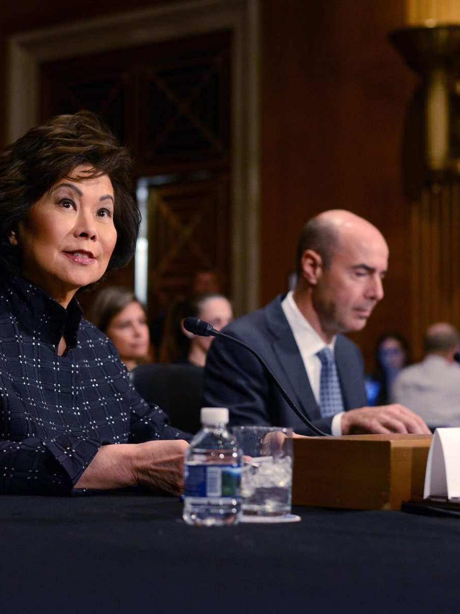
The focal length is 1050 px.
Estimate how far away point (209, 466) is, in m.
1.18
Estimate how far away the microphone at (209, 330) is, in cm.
175.3
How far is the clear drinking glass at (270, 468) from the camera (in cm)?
126.4
